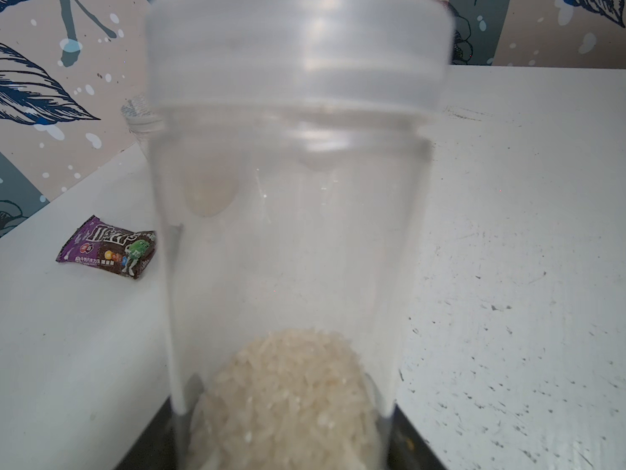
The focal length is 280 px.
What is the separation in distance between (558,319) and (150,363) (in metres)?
0.305

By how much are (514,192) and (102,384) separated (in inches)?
15.98

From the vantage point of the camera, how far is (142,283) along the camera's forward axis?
0.882ft

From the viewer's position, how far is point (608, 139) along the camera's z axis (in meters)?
0.345

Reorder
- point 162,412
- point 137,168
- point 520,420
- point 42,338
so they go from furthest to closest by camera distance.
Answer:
1. point 137,168
2. point 42,338
3. point 520,420
4. point 162,412

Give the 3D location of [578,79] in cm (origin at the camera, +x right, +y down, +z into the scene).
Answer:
(36.0, -20.1, 43.4)

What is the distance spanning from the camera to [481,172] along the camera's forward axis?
0.332 m

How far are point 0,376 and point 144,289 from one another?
0.132 metres

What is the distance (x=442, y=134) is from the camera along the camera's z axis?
15.12 inches

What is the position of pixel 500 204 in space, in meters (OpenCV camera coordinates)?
(0.178, -0.028, 0.299)

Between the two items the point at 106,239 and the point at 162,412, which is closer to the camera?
the point at 162,412

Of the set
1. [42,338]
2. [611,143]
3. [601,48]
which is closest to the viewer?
[42,338]

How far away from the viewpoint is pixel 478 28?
511 millimetres

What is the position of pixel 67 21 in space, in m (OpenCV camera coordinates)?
(-0.371, -0.302, 0.373)

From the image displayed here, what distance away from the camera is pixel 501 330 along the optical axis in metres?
0.223

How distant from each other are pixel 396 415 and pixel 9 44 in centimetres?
57.4

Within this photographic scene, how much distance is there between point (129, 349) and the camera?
0.745 ft

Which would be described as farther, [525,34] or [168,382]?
[525,34]

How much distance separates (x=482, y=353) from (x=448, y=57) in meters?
0.521

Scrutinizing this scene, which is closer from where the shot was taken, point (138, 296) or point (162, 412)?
point (162, 412)

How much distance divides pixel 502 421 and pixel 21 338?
39.2 centimetres

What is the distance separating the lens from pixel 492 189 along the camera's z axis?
31.4 centimetres

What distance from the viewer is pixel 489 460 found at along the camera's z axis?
0.177 m
